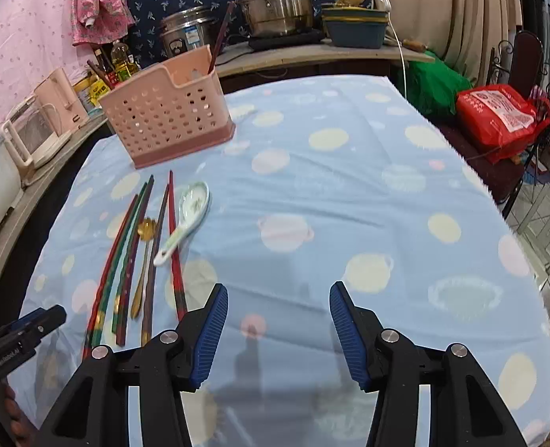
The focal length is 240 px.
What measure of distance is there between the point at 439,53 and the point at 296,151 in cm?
122.3

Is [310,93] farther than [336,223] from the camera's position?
Yes

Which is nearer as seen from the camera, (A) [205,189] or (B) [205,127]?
(A) [205,189]

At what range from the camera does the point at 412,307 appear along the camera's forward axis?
14.9 centimetres

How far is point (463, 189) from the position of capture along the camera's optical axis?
0.205 metres

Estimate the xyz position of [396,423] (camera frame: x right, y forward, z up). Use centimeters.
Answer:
(2.9, 3.9, -4.8)

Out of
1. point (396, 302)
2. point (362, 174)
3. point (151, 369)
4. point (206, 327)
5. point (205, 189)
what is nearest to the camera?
point (151, 369)

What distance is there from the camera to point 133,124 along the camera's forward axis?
0.307m

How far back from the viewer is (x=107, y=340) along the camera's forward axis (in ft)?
0.568

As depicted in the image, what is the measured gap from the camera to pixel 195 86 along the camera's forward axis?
0.280 m

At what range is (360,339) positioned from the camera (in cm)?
7.5

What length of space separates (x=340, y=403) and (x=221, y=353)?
0.294 feet

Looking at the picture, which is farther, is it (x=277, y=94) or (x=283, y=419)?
(x=277, y=94)

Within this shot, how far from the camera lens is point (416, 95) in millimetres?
707

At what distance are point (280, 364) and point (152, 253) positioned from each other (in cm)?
16.6

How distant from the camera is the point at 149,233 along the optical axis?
0.247m

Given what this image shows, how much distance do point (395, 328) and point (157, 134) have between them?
1.245 feet

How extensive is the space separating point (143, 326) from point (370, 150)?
0.980 feet

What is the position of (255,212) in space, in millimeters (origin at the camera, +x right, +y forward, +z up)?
(-19, 238, 10)

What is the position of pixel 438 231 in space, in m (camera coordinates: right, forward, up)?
(0.144, 0.183, -0.006)

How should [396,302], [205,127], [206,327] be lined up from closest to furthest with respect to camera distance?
[206,327] < [396,302] < [205,127]

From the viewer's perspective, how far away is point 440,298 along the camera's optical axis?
5.78 inches

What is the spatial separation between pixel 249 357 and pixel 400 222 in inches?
6.52
